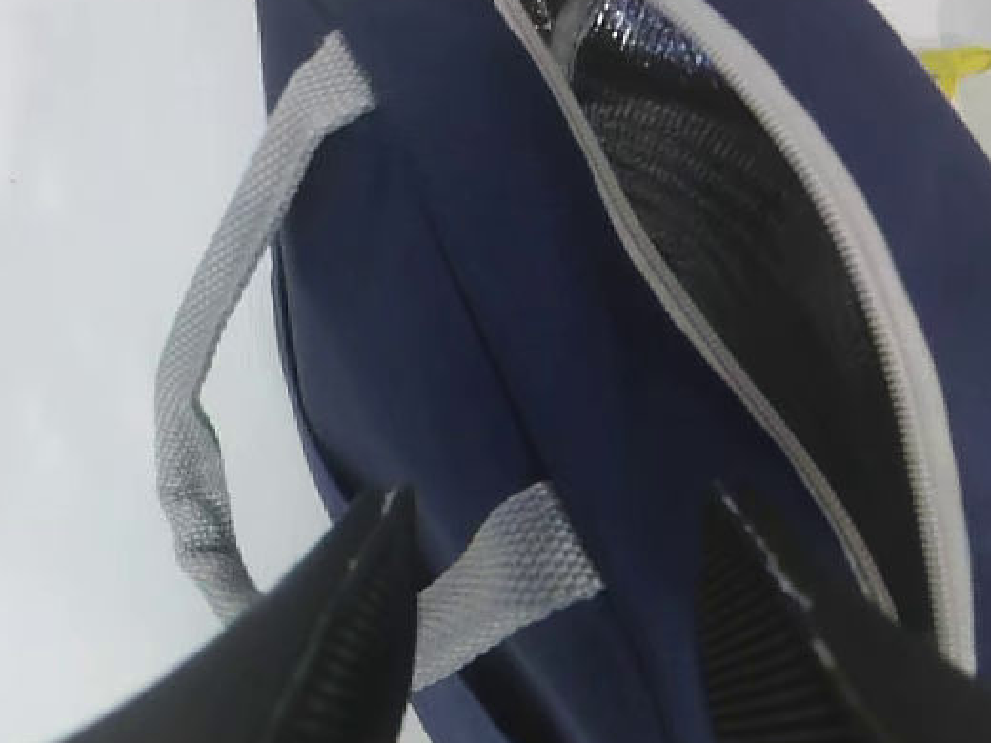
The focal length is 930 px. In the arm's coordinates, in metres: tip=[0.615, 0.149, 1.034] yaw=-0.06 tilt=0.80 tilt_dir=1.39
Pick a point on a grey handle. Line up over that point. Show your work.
Grey handle: at (502, 574)
Where the gripper would land: (531, 613)
Offset right in the picture ≈ -0.004 m
Offset up in the picture ≈ 0.007 m
Picture right, in the arm's axes = (cos(yaw), sin(yaw)) = (cos(-0.06), sin(-0.06)) = (0.998, -0.060)
Picture up, in the arm's axes = (-sin(yaw), cos(yaw)) = (0.060, 0.998)
Move = offset right * picture right + offset up * picture up = -0.004 * (0.998, -0.060) + 0.007 * (0.060, 0.998) = (-0.004, 0.007) m
Target = tip + move = (0.615, 0.149) + (-0.004, 0.007) = (0.611, 0.156) m
Distance to move = sqrt((-0.004)^2 + 0.007^2) = 0.008 m
Lined up already (within 0.02 m)? 0.008 < 0.02, so yes
